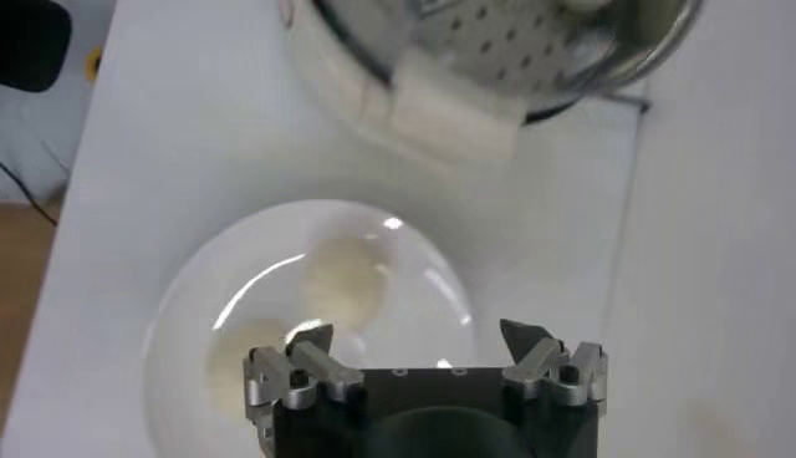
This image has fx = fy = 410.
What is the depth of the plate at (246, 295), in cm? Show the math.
Real size ≈ 29.9 cm
Edge pixels: (143, 383), (442, 255)
Apparent size = sqrt((442 - 143)^2 + (383 - 255)^2) = 325 px
Depth = focal length * real size / apparent size = 410 * 29.9 / 325 = 37.7 cm
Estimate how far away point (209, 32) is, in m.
0.38
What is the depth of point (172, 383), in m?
0.36
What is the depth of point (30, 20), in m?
0.72
